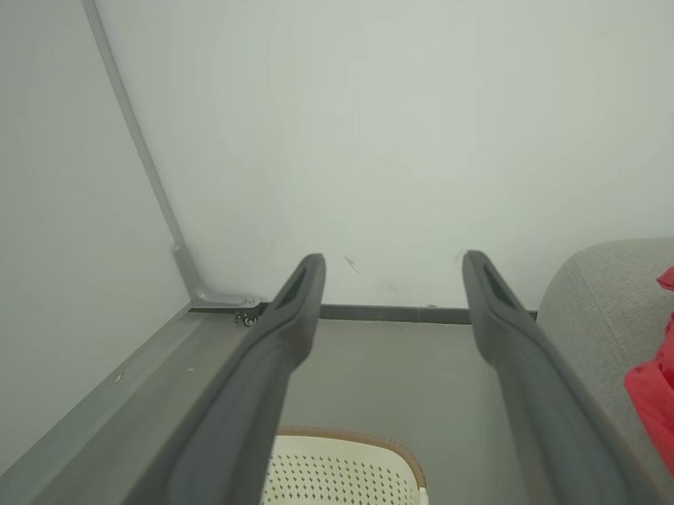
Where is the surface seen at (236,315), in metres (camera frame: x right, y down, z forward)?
(-0.294, 0.188, 1.052)

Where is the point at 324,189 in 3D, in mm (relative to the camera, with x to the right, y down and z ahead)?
(-28, -144, 828)

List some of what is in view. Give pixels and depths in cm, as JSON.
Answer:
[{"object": "seat", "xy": [592, 315], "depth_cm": 35.6}]

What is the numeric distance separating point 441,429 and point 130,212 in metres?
0.86

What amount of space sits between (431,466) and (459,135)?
612mm

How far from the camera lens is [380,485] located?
1.641ft

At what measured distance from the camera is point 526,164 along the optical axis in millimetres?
647

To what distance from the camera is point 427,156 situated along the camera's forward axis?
71.0 cm

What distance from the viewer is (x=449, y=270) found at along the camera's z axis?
805 millimetres

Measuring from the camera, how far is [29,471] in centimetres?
65.4

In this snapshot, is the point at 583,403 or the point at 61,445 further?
the point at 61,445

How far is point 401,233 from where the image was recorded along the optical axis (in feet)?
2.65

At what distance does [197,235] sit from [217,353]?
330mm

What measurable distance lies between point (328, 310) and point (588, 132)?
718 millimetres

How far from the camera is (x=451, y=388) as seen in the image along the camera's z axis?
0.69m

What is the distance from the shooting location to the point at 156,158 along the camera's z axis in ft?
3.13

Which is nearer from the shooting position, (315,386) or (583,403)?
(583,403)

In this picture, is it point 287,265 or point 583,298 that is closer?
point 583,298
